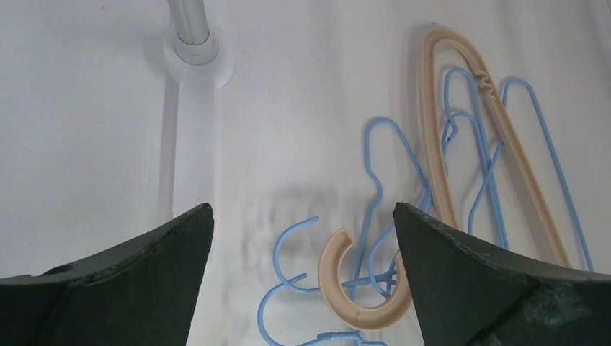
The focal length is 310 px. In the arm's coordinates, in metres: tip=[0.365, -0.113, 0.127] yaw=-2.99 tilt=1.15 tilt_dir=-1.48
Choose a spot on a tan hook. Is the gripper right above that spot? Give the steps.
Tan hook: at (365, 318)
Spot straight below the gripper: (285, 231)
Gap right in the image: about 0.058 m
Gap up in the image: about -0.065 m
Image right, in the arm's axes = (cos(yaw), sin(yaw)) = (cos(-2.99), sin(-2.99)) = (-0.989, -0.151)
Image up, in the arm's axes = (-sin(yaw), cos(yaw)) = (0.151, -0.989)
Move = gap right * image right + gap up * image up = 0.058 * (-0.989, -0.151) + (-0.065) * (0.151, -0.989) = (-0.067, 0.056) m
Target = tip + move = (0.365, -0.113) + (-0.067, 0.056) = (0.298, -0.057) m
Distance to move = sqrt((-0.067)^2 + 0.056^2) = 0.087 m
Lined up (within 0.02 m)? 0.087 >= 0.02, so no
